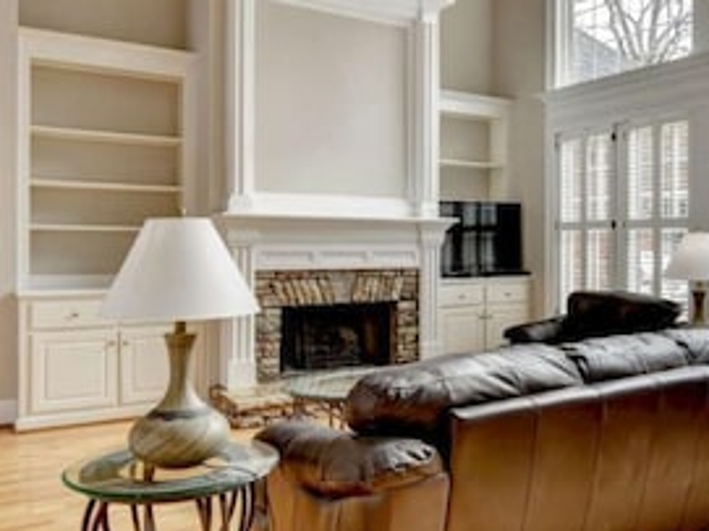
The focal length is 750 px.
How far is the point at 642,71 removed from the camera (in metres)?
5.94

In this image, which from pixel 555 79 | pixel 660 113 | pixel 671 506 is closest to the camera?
pixel 671 506

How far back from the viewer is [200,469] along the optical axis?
223cm

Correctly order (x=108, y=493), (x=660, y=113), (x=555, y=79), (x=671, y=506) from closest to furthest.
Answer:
(x=108, y=493)
(x=671, y=506)
(x=660, y=113)
(x=555, y=79)

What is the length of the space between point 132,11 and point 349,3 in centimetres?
173

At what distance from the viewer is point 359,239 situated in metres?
6.15

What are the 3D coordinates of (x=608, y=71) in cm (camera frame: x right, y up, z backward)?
(245, 185, -680)

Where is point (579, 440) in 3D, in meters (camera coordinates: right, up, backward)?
(0.76, -0.58, -2.42)

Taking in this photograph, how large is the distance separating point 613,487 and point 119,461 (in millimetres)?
1626

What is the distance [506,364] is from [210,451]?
93 centimetres

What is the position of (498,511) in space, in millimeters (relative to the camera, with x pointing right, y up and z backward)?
(463, -767, -2313)

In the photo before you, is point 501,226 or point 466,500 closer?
point 466,500

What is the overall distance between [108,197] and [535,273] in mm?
3982

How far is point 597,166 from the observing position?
6635 millimetres

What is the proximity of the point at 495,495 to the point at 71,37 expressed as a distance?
4822 mm

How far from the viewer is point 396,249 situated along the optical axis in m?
6.32

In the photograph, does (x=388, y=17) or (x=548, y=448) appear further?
(x=388, y=17)

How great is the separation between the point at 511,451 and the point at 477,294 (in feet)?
16.1

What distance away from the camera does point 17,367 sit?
5492 mm

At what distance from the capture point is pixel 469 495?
224cm

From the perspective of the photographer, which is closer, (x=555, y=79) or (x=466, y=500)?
(x=466, y=500)

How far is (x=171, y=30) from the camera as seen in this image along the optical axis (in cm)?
637

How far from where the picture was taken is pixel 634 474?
102 inches
